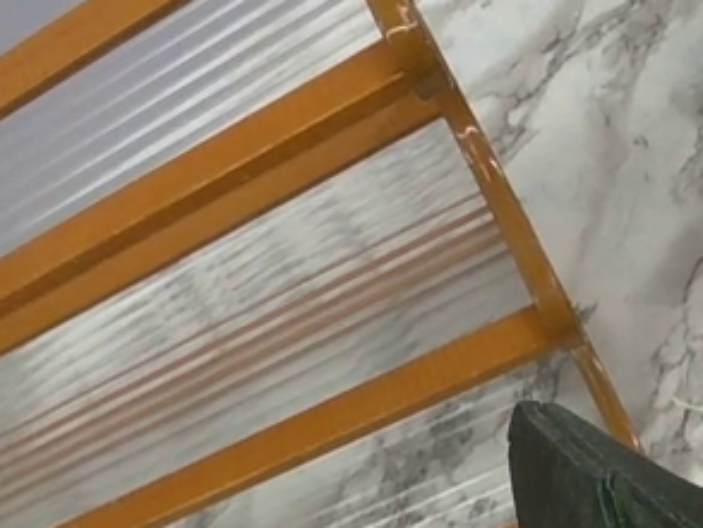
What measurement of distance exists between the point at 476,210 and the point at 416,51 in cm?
31.8

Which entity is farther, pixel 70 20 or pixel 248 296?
pixel 248 296

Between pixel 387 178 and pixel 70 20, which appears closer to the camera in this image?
pixel 70 20

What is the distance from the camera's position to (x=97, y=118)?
33.9 centimetres

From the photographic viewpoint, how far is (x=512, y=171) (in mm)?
587

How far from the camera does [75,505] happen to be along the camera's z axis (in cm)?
61.5

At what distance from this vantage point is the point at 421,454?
1.761 ft

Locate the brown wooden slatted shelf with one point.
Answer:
(241, 234)

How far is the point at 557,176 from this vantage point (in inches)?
22.55

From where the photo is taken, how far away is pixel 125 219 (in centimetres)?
30.0

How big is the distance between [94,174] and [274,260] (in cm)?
29.4

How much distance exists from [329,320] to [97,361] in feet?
0.59

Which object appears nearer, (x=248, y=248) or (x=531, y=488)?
(x=531, y=488)

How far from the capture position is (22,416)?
66.3 centimetres

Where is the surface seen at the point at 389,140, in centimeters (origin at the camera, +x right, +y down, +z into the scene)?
(1.7, -5.5, 42.7)

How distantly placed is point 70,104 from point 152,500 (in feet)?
0.58

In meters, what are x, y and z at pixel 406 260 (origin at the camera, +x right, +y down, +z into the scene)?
(0.034, -0.002, 0.591)

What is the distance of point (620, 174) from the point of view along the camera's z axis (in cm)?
55.8
